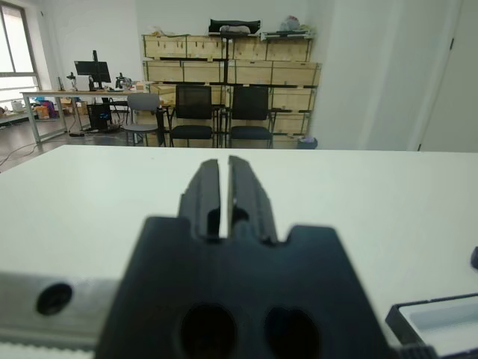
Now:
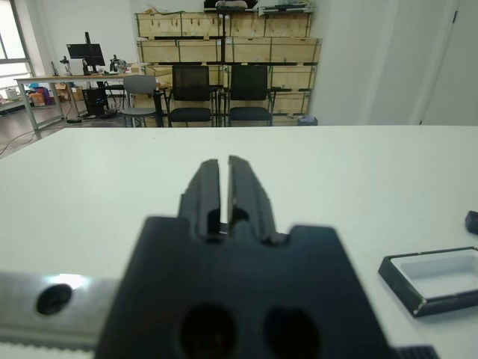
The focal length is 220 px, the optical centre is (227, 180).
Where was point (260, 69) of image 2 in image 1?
[261, 90]
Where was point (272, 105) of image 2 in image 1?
[273, 125]
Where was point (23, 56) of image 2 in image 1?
[31, 70]
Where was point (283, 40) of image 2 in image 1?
[284, 63]
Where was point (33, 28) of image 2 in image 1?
[43, 44]
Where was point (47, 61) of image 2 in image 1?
[54, 76]
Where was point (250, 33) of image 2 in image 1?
[252, 56]
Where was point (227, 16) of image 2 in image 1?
[230, 40]
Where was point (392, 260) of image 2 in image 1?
[400, 309]
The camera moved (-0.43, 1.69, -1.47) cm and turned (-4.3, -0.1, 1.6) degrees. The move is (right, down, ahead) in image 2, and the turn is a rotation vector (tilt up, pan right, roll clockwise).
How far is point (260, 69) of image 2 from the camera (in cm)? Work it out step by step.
Match in image 1: (261, 90)
Lens distortion: small
Corrected for the turn = (261, 90) rotated by (4.3, 0.1, -1.6) degrees = (260, 69)
Shift in x = 260 - 260 = 0 px, too small to triangulate
Depth ≈ 268.9 cm
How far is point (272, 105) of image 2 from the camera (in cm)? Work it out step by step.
Match in image 1: (273, 125)
Lens distortion: small
Corrected for the turn = (273, 125) rotated by (4.3, 0.1, -1.6) degrees = (273, 106)
Shift in x = 273 - 272 = 1 px, too small to triangulate
Depth ≈ 304.7 cm
